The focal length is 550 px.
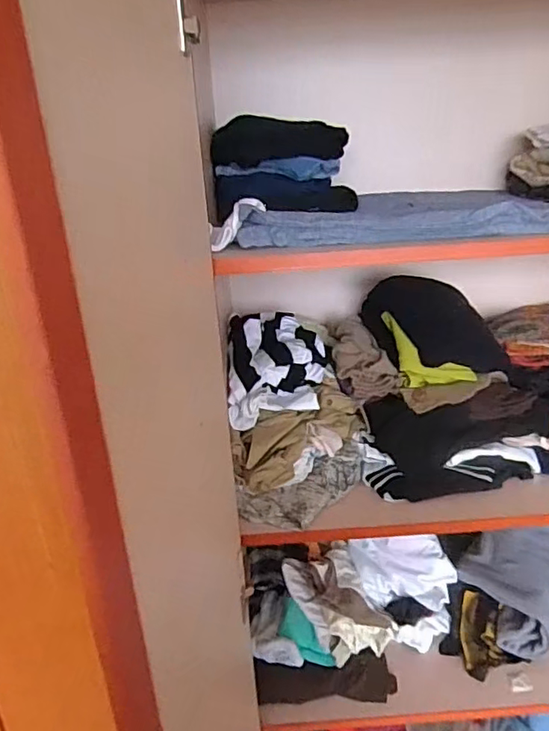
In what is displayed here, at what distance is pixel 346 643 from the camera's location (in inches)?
44.87

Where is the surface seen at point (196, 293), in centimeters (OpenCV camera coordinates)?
(-9.6, -8.8, 67.9)

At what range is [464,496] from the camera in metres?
0.938

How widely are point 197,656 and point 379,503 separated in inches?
14.61

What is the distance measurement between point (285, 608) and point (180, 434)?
62.0 centimetres

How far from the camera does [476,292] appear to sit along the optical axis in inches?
59.75

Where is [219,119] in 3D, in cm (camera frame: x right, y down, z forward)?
(-12.4, -56.0, 126.9)

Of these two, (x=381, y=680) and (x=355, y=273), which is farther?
(x=355, y=273)

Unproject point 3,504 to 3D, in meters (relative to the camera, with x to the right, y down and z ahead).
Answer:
(-0.441, 0.226, 0.897)

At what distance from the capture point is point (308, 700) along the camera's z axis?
111.1cm

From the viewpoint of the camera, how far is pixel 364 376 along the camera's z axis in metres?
1.096

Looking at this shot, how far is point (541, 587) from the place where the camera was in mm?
1104

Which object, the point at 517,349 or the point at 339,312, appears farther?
the point at 339,312

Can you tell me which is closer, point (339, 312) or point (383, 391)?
point (383, 391)

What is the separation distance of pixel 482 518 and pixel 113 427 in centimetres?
64.2

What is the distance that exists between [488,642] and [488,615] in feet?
0.174

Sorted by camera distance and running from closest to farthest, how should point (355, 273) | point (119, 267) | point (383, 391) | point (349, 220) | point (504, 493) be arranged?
1. point (119, 267)
2. point (349, 220)
3. point (504, 493)
4. point (383, 391)
5. point (355, 273)

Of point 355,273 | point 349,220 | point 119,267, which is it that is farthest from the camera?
point 355,273

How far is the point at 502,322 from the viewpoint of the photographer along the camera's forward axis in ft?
4.246

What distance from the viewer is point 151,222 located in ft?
1.969

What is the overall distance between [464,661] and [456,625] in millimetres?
74

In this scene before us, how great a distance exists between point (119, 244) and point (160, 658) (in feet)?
1.835

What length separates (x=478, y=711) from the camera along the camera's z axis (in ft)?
3.657
